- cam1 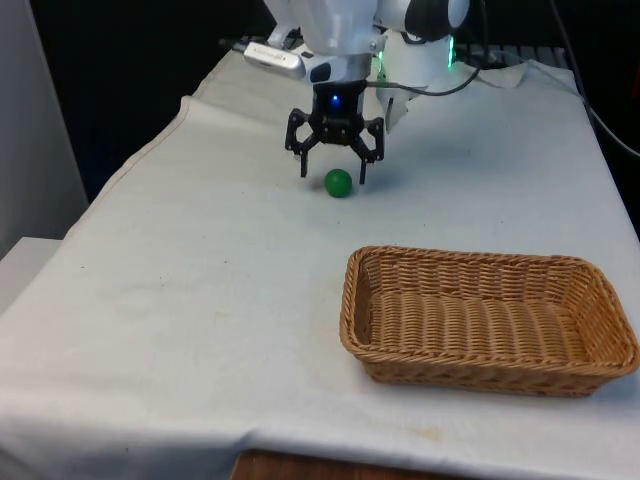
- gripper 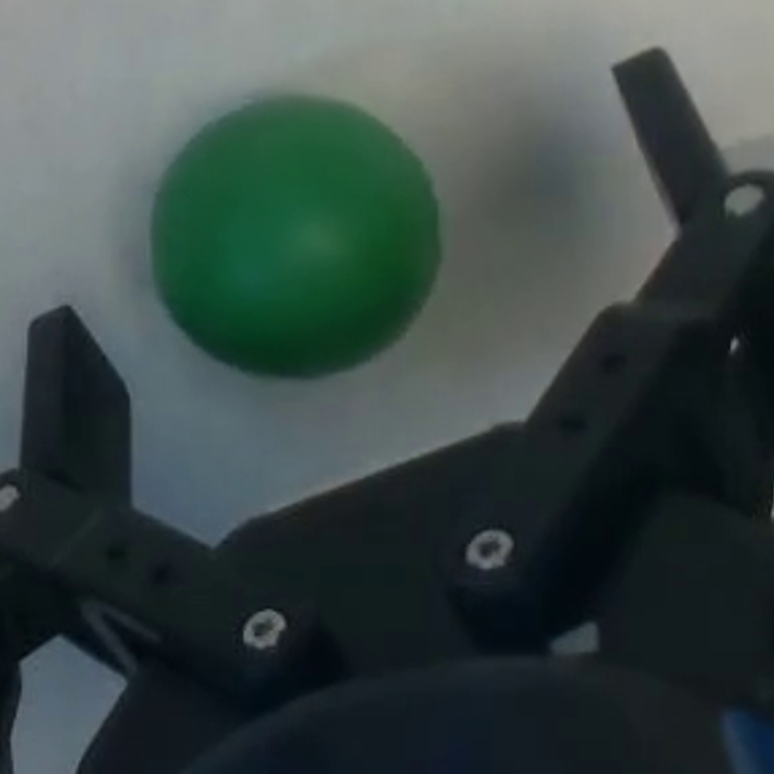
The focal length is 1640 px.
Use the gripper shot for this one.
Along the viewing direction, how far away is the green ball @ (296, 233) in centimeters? Approx. 23.4 centimeters.
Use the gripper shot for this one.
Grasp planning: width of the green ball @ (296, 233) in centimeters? Approx. 4.3 centimeters.
